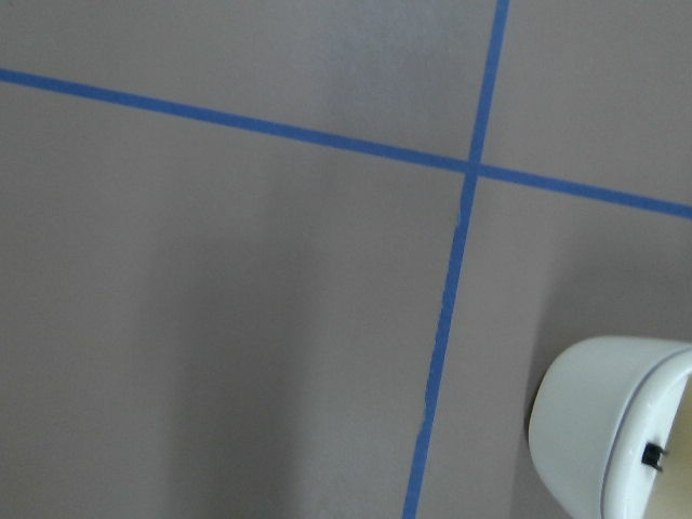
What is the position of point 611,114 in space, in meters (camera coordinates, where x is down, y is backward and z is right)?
(-0.114, -0.396, 0.209)

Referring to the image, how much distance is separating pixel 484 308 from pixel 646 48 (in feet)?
0.811

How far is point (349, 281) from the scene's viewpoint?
15.12 inches

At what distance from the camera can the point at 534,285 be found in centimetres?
38.6

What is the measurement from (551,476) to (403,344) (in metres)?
0.132

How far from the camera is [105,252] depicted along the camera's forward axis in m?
0.382

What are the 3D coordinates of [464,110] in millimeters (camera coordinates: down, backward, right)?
(-116, -394, 92)

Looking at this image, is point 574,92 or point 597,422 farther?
point 574,92

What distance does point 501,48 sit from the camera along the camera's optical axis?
0.397 metres

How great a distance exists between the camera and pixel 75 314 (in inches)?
14.93

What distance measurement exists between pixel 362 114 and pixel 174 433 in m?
0.283

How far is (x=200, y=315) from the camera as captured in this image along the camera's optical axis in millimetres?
381

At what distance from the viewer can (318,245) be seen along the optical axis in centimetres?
38.5

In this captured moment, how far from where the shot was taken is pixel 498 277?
386 mm

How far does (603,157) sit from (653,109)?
2.24 inches

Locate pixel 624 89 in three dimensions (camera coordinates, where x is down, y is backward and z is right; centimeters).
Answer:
(-13.4, -39.7, 22.0)

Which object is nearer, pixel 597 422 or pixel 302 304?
pixel 597 422

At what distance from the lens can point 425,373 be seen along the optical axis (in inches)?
15.01

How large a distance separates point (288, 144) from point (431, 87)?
122 millimetres

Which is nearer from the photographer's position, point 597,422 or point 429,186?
point 597,422

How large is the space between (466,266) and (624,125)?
0.169 meters
